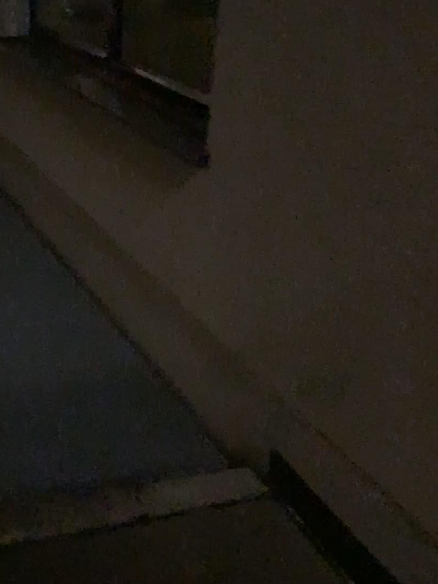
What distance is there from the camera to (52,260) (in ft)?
13.1

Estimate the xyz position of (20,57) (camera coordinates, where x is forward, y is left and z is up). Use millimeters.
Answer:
(4437, 1023, 1205)

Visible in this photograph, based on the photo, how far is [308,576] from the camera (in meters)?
2.07

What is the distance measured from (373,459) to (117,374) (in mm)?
1224

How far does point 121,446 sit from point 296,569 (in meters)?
0.68

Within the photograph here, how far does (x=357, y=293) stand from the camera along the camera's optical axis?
6.48 ft

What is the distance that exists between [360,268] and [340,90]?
0.40 meters

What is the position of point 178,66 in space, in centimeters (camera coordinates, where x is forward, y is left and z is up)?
(393, 18, 102)

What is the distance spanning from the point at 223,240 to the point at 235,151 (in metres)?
0.27

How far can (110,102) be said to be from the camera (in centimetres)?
335

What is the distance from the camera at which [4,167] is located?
191 inches

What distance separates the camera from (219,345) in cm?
265

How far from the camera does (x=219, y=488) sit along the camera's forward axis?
7.81 feet

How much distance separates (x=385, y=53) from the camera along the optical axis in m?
1.81

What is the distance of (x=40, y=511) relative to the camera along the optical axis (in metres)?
2.19

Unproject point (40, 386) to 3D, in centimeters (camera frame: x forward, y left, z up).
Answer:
(282, 59, -31)
